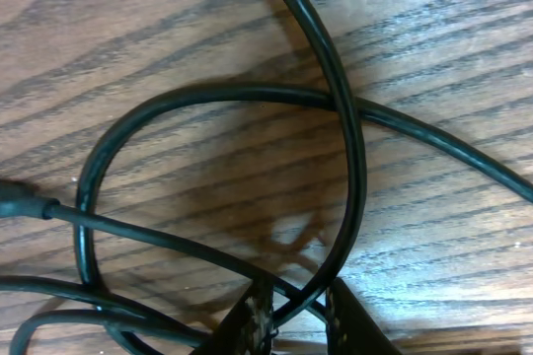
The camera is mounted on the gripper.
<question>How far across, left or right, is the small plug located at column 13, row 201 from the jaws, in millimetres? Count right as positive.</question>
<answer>-91</answer>
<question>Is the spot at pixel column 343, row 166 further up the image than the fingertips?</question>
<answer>yes</answer>
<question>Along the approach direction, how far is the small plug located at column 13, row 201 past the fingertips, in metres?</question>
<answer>0.016</answer>
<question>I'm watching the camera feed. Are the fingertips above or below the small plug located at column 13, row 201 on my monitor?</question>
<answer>below</answer>
